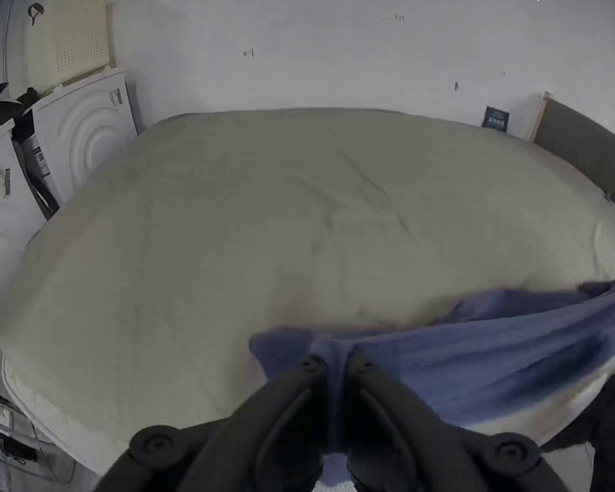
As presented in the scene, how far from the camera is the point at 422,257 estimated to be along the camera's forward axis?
299 millimetres

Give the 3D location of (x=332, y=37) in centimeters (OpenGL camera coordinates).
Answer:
(7.6, 88.4, -77.9)

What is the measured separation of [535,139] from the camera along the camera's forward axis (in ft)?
2.852

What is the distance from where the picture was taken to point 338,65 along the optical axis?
86.4 cm

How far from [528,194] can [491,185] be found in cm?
13.3

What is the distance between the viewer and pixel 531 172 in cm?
55.2

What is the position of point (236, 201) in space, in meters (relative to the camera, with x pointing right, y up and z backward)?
(-0.122, 0.075, -0.400)

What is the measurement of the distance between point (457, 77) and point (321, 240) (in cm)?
117.6

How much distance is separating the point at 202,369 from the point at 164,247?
20.1 cm

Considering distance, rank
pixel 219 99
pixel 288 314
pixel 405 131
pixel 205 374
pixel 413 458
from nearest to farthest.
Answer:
pixel 413 458
pixel 205 374
pixel 288 314
pixel 405 131
pixel 219 99

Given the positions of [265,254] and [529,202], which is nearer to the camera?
[265,254]

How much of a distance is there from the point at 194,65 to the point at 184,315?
1155mm

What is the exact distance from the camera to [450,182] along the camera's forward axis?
17.73 inches

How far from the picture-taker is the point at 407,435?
0.153ft

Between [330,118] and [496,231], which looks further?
[330,118]

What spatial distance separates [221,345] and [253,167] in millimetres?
374

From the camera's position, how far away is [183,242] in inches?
13.09

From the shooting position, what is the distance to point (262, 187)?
1.401ft

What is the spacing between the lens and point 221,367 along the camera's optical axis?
20.9 cm

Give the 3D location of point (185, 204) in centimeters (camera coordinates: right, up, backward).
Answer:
(-22.1, 7.4, -40.2)

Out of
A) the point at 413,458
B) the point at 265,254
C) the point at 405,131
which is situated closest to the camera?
the point at 413,458

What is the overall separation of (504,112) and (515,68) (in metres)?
0.275

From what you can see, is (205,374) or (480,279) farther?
(480,279)
